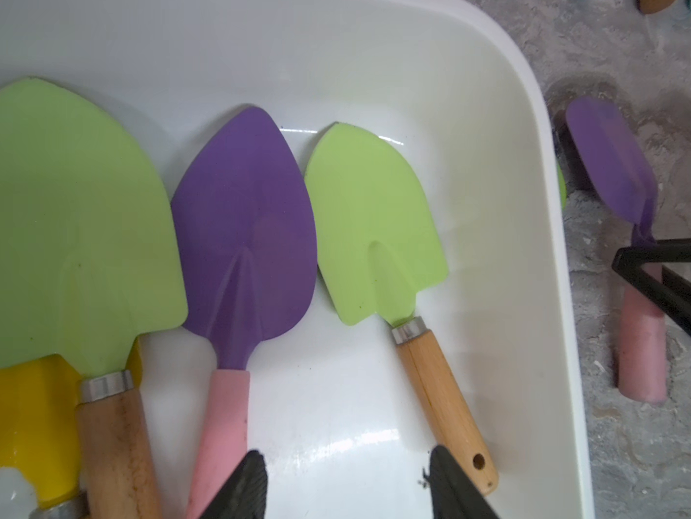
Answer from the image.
In 'from the camera, the wooden handle @ (439,393) is on the ___ of the purple plastic shovel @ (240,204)', which option is incorrect, right or left?
Answer: Left.
Would pushing the wooden handle @ (439,393) to the left, as seen from the camera, move it toward the purple plastic shovel?
Answer: Yes.
Using screen coordinates where y increases downward, is the dy needed to move a cursor from the pink handle @ (224,438) to the purple plastic shovel positive or negative?
Answer: Negative.
